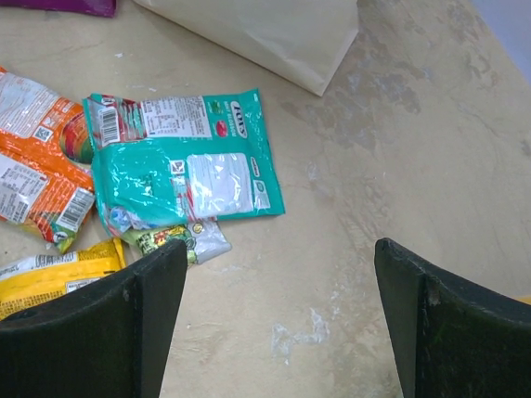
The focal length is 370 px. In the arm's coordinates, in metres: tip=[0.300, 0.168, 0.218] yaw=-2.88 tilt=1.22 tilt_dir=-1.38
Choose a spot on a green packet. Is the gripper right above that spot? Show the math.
Green packet: at (205, 241)
Spot straight below the gripper: (242, 291)
Offset right in the picture: about -0.036 m
Offset up in the picture: about 0.045 m
Picture right, in the arm's axes = (cos(yaw), sin(yaw)) = (cos(-2.88), sin(-2.88)) = (-0.966, -0.259)
Picture up, in the arm's axes = (-sin(yaw), cos(yaw)) = (0.259, -0.966)
Move = offset right * picture right + offset up * picture up = -0.036 * (-0.966, -0.259) + 0.045 * (0.259, -0.966) = (0.046, -0.034) m
Goal = tip + move = (0.300, 0.168) + (0.046, -0.034) = (0.346, 0.134) m
Length of the move = sqrt(0.046^2 + (-0.034)^2) = 0.057 m
Lined up (within 0.02 m)? 0.057 >= 0.02, so no
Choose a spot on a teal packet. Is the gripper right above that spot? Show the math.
Teal packet: at (178, 160)
Spot straight below the gripper: (242, 291)
Offset right in the picture: about -0.063 m
Offset up in the picture: about 0.113 m
Picture right, in the arm's axes = (cos(yaw), sin(yaw)) = (cos(-2.88), sin(-2.88)) = (-0.966, -0.259)
Picture up, in the arm's axes = (-sin(yaw), cos(yaw)) = (0.259, -0.966)
Move = offset right * picture right + offset up * picture up = -0.063 * (-0.966, -0.259) + 0.113 * (0.259, -0.966) = (0.090, -0.093) m
Goal = tip + move = (0.300, 0.168) + (0.090, -0.093) = (0.390, 0.075) m
Length of the move = sqrt(0.090^2 + (-0.093)^2) = 0.129 m
Lined up (within 0.02 m)? 0.129 >= 0.02, so no
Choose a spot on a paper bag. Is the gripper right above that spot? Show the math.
Paper bag: at (293, 26)
Spot straight below the gripper: (242, 291)
Offset right in the picture: about 0.035 m
Offset up in the picture: about 0.237 m
Picture right, in the arm's axes = (cos(yaw), sin(yaw)) = (cos(-2.88), sin(-2.88)) = (-0.966, -0.259)
Picture up, in the arm's axes = (-sin(yaw), cos(yaw)) = (0.259, -0.966)
Move = offset right * picture right + offset up * picture up = 0.035 * (-0.966, -0.259) + 0.237 * (0.259, -0.966) = (0.028, -0.238) m
Goal = tip + move = (0.300, 0.168) + (0.028, -0.238) = (0.328, -0.070) m
Length of the move = sqrt(0.028^2 + (-0.238)^2) = 0.240 m
Lined up (within 0.02 m)? 0.240 >= 0.02, so no
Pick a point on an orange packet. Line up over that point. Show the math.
Orange packet: at (33, 188)
Spot straight below the gripper: (242, 291)
Offset right in the picture: about -0.178 m
Offset up in the picture: about 0.078 m
Picture right, in the arm's axes = (cos(yaw), sin(yaw)) = (cos(-2.88), sin(-2.88)) = (-0.966, -0.259)
Picture up, in the arm's axes = (-sin(yaw), cos(yaw)) = (0.259, -0.966)
Move = offset right * picture right + offset up * picture up = -0.178 * (-0.966, -0.259) + 0.078 * (0.259, -0.966) = (0.192, -0.029) m
Goal = tip + move = (0.300, 0.168) + (0.192, -0.029) = (0.492, 0.139) m
Length of the move = sqrt(0.192^2 + (-0.029)^2) = 0.194 m
Lined up already (within 0.02 m)? 0.194 >= 0.02, so no
